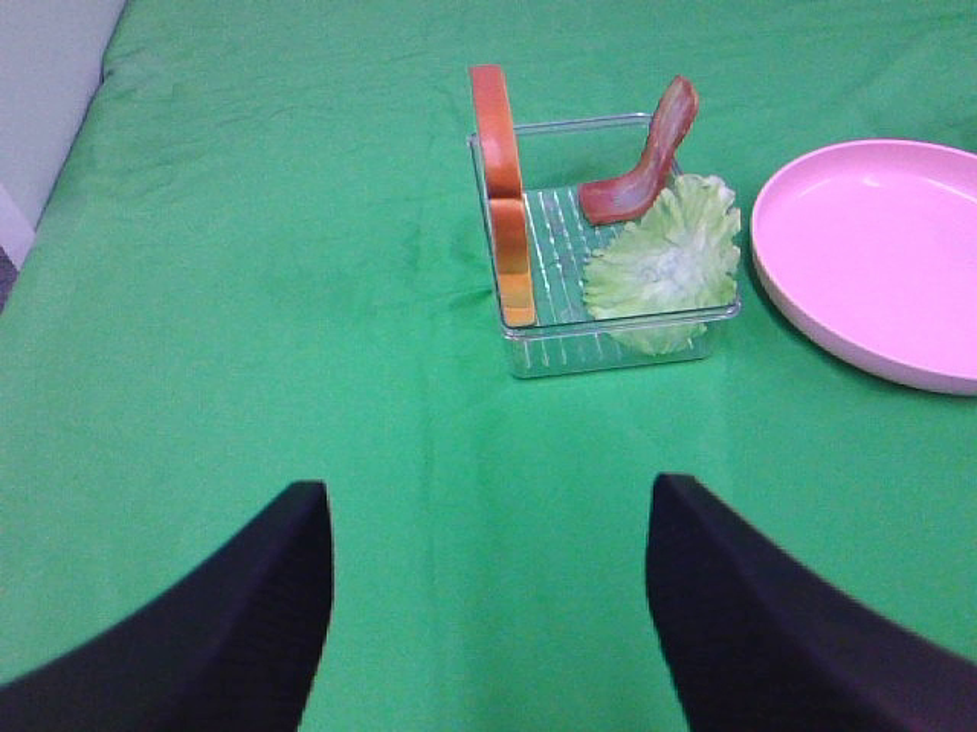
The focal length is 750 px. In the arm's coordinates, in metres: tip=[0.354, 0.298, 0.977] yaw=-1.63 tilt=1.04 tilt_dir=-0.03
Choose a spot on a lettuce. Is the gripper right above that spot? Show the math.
Lettuce: at (673, 260)
Spot straight below the gripper: below the image
Error right in the image ~ 0.113 m
Error up in the image ~ 0.277 m
Image right, in the arm's axes = (cos(yaw), sin(yaw)) = (cos(-1.63), sin(-1.63)) = (-0.059, -0.998)
Image up, in the arm's axes = (-sin(yaw), cos(yaw)) = (0.998, -0.059)
Move = error right * image right + error up * image up = 0.113 * (-0.059, -0.998) + 0.277 * (0.998, -0.059) = (0.270, -0.129) m
New position = tip + move = (0.354, 0.298) + (0.270, -0.129) = (0.624, 0.169) m
Length of the move = sqrt(0.270**2 + (-0.129)**2) = 0.299 m
Lined up (within 0.02 m)? 0.299 >= 0.02, so no
